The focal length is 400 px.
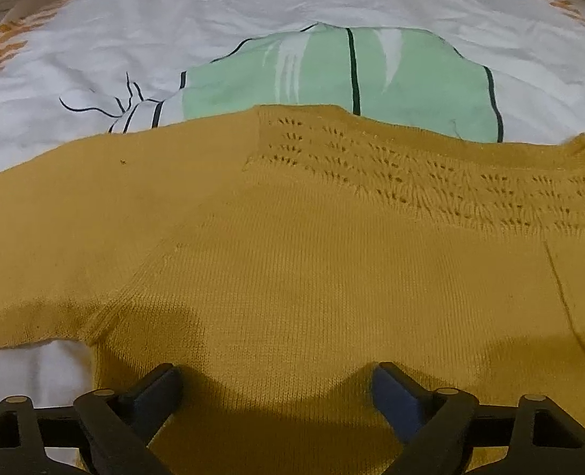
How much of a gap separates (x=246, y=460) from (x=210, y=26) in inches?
14.73

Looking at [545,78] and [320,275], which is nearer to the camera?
[320,275]

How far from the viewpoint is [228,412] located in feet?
0.414

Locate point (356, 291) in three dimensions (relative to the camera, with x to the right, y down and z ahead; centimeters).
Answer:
(2.6, 2.1, 15.7)

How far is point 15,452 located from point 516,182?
0.789ft

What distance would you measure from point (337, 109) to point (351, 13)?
0.631 feet

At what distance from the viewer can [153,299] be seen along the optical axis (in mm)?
153

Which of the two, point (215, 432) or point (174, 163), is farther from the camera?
point (174, 163)

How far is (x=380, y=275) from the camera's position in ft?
0.532

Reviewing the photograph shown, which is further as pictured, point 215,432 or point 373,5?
point 373,5

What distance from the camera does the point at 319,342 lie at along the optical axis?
0.143 metres

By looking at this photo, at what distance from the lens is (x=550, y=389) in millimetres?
126

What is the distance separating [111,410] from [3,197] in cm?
18.4

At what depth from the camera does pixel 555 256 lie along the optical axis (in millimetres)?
165

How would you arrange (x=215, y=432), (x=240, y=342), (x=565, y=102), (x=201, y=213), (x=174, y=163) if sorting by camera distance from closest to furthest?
(x=215, y=432) → (x=240, y=342) → (x=201, y=213) → (x=174, y=163) → (x=565, y=102)

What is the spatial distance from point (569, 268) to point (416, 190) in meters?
0.088

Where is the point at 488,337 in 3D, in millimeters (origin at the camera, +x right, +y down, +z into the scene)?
(78, 38, 142)

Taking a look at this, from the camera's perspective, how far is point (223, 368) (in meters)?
0.136

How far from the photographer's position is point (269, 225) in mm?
180

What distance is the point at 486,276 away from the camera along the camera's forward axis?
0.526 ft

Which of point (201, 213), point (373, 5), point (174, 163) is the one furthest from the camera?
point (373, 5)

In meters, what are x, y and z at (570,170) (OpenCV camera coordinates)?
(0.175, -0.047, 0.206)

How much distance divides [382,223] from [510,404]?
0.097m
